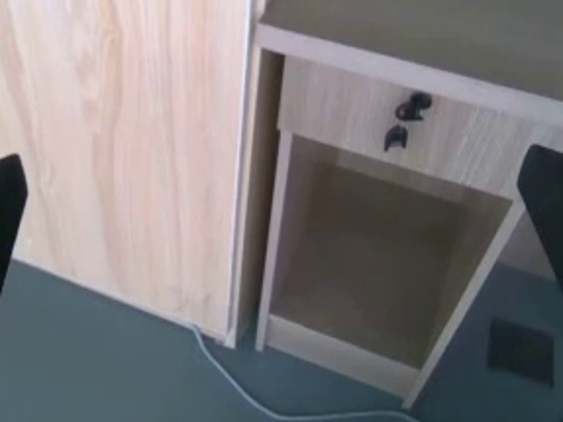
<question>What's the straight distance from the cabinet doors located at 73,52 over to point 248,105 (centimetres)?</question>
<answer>19.7 centimetres</answer>
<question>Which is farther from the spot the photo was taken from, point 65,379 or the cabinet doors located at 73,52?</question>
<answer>Point 65,379</answer>
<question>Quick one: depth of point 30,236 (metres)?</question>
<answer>0.953 metres</answer>
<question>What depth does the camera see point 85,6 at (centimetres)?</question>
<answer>62.3 centimetres</answer>
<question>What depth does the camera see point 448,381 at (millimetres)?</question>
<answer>1040 millimetres</answer>
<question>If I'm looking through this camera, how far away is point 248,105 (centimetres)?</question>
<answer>65.6 centimetres</answer>
